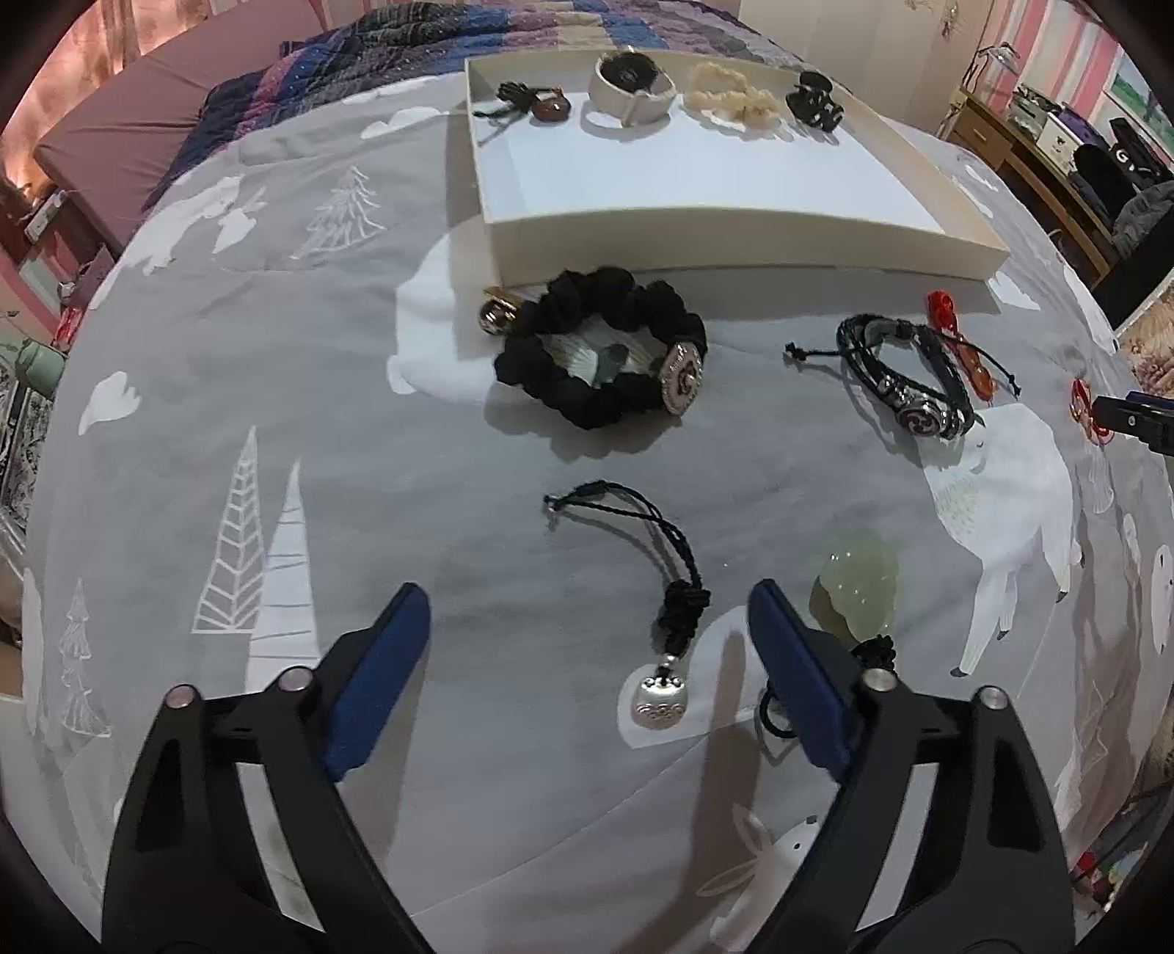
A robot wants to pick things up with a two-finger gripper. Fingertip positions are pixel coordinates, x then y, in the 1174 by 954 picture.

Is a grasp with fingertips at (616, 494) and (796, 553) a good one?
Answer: No

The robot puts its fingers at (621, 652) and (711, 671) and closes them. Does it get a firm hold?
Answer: No

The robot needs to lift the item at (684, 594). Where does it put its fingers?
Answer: [[629, 583], [737, 608]]

